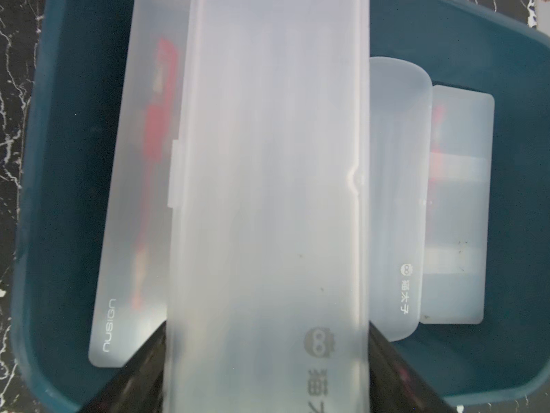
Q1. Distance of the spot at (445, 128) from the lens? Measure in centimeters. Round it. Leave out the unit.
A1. 20

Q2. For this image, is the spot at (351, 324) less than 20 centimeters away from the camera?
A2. Yep.

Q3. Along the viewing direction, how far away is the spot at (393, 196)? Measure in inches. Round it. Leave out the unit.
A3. 7

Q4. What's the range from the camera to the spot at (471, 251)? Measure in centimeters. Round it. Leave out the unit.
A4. 21

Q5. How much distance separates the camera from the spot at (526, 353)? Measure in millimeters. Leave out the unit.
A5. 186

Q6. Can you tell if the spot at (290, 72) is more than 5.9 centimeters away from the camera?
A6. Yep.

